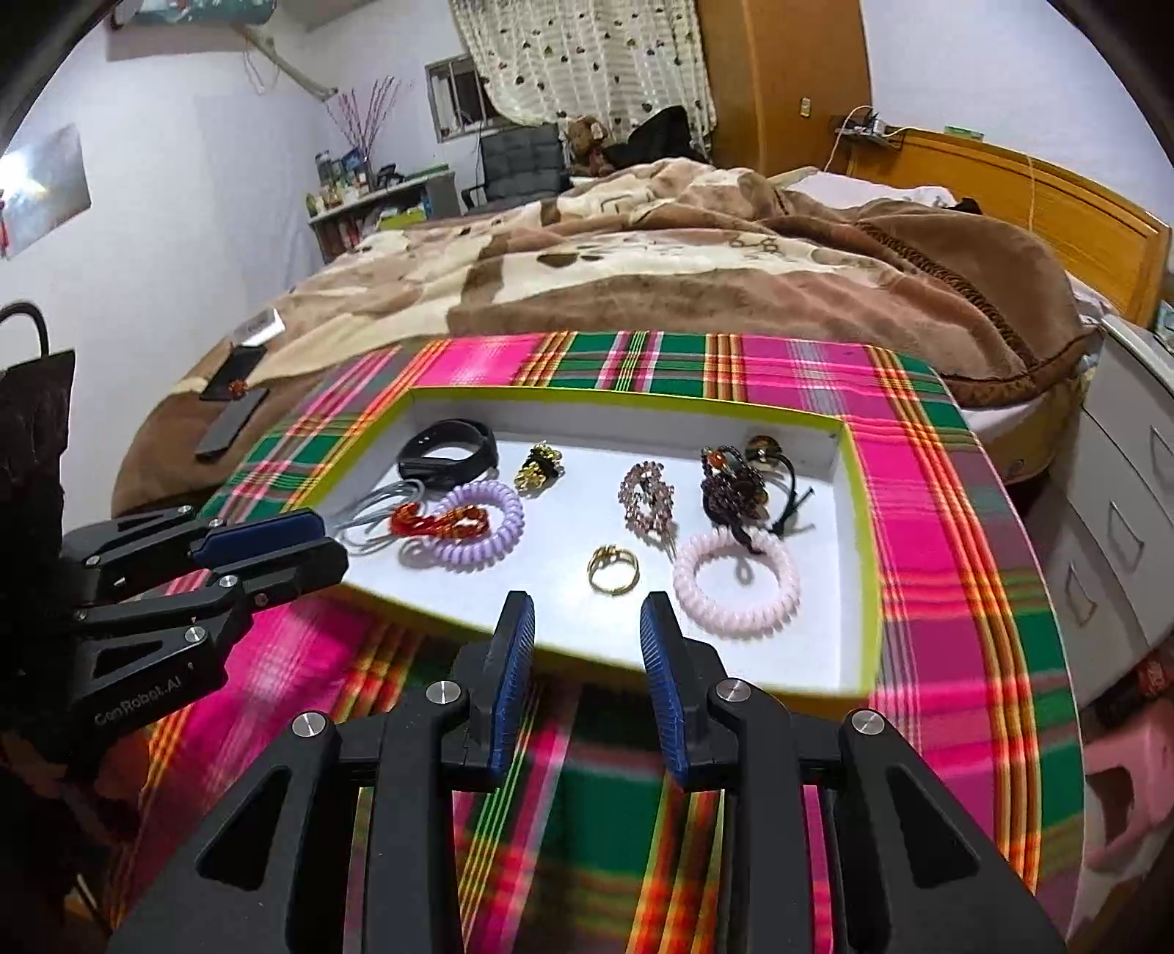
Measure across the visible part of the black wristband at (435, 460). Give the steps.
Physical size ≈ 6.2 cm
Endpoints: (401, 478), (492, 432)
Size in pixels = √((492 − 401)² + (478 − 432)²) = 102 px
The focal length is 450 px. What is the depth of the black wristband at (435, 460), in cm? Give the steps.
Distance = focal length × physical size ÷ size in pixels = 450 × 6.2 ÷ 102 = 27.4 cm
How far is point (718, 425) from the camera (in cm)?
24.0
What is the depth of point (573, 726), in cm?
15.5
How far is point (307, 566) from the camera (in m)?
0.141
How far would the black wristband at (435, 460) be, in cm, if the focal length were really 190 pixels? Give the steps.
Distance = focal length × physical size ÷ size in pixels = 190 × 6.2 ÷ 102 = 11.5 cm
